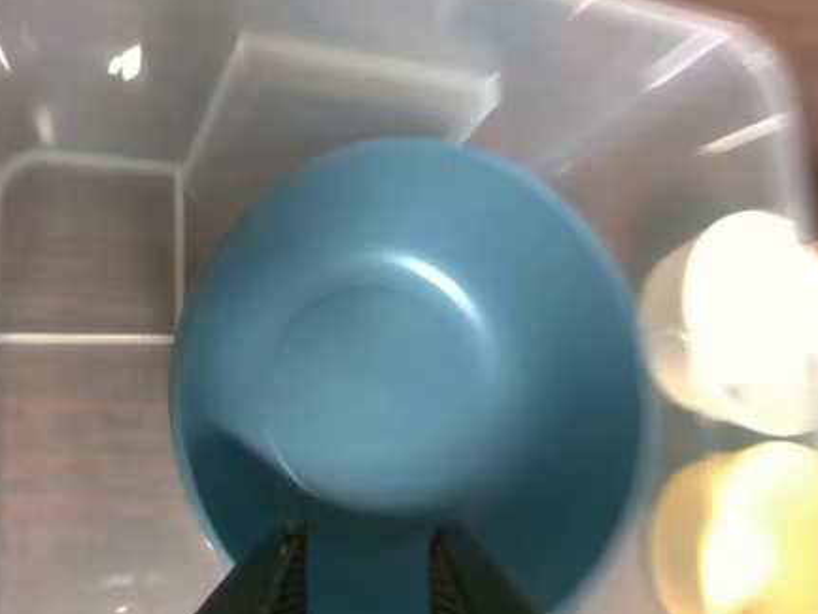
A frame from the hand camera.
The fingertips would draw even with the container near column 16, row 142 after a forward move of 17 centimetres.
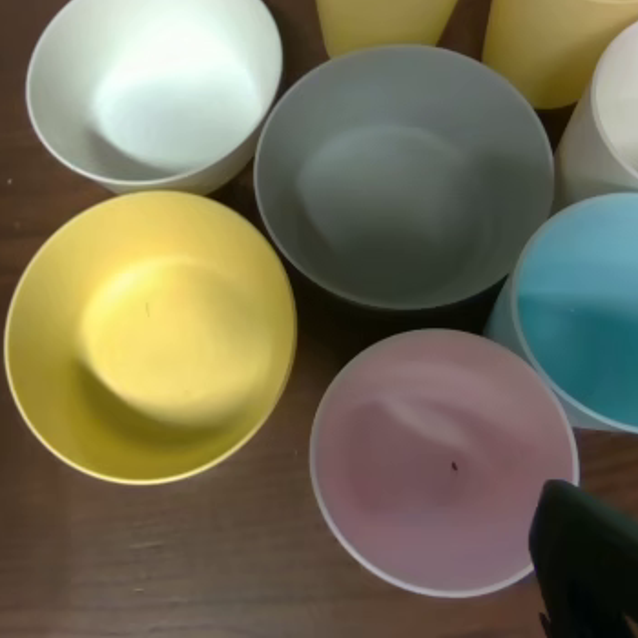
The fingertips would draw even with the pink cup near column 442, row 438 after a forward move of 13 centimetres.
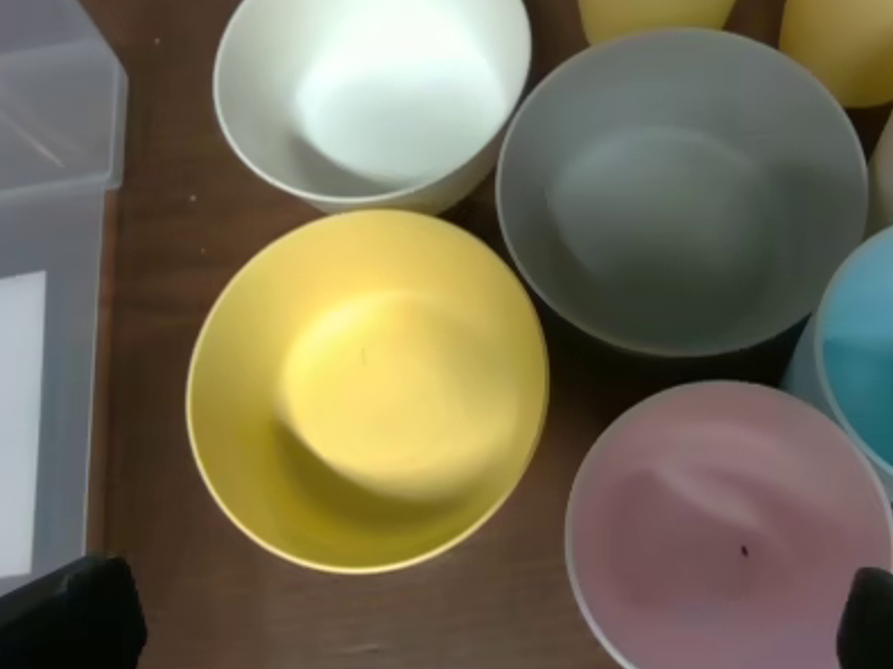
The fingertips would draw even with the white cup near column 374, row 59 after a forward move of 27 centimetres.
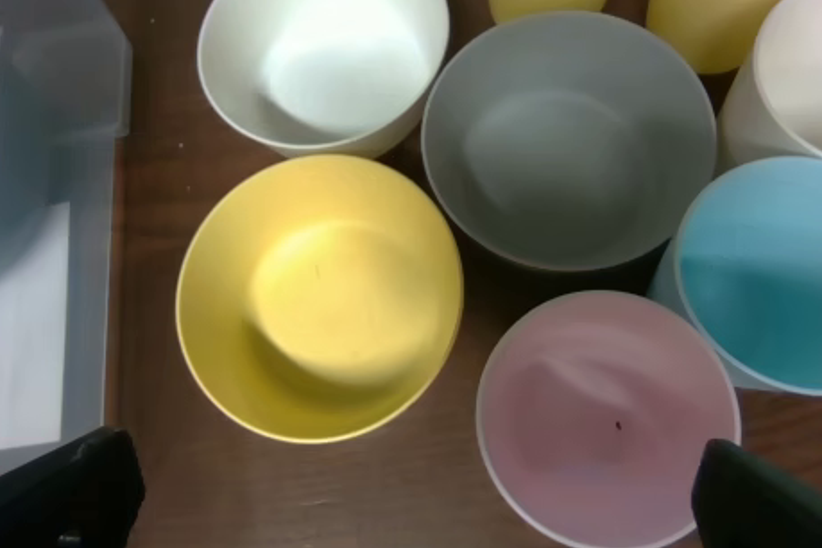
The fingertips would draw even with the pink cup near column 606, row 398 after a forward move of 13 centimetres.
